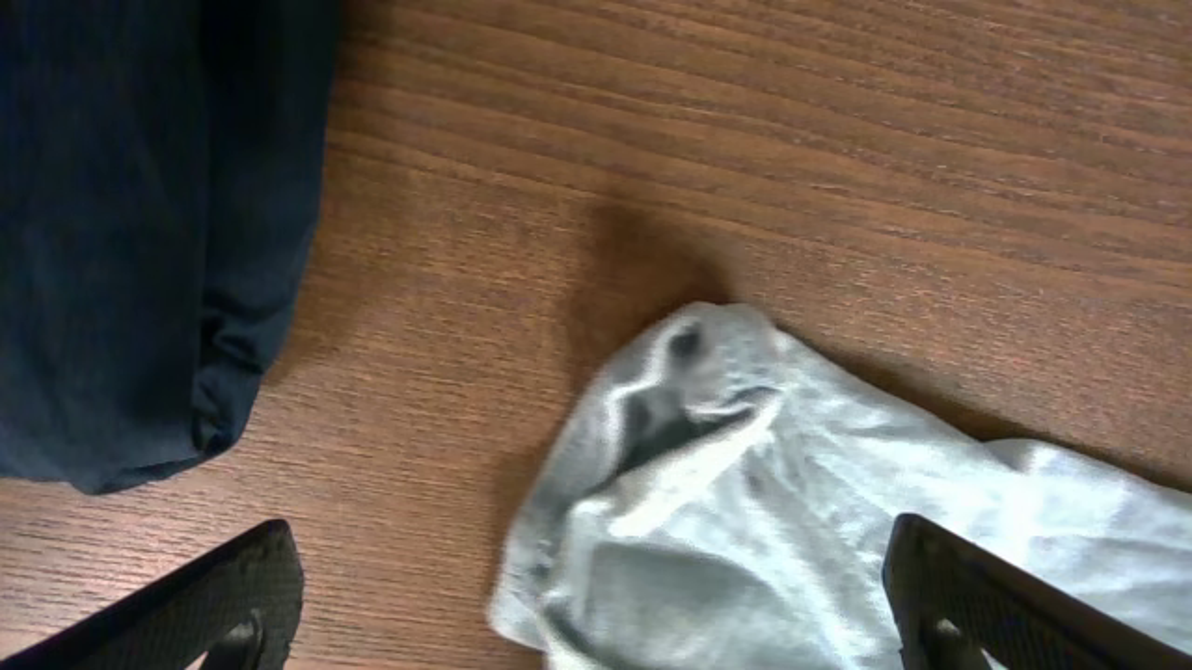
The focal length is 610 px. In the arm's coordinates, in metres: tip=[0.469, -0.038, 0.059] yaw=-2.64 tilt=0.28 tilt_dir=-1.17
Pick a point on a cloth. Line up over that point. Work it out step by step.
Cloth: pixel (738, 468)
Where the gripper would land: (589, 421)
Gap right in the image ≈ 0.040 m
Gap up in the image ≈ -0.013 m
Image right, in the arm's axes = (cos(yaw), sin(yaw)) = (cos(-2.64), sin(-2.64)) = (-0.877, -0.481)
Image up, in the arm's axes = (-sin(yaw), cos(yaw)) = (0.481, -0.877)
Move = gap right × image right + gap up × image up = 0.040 × (-0.877, -0.481) + (-0.013) × (0.481, -0.877) = (-0.041, -0.008) m
Goal = tip + move = (0.469, -0.038) + (-0.041, -0.008) = (0.428, -0.046) m
Length of the move = √((-0.041)² + (-0.008)²) = 0.042 m
Already lined up (within 0.02 m)? 0.042 ≥ 0.02, so no
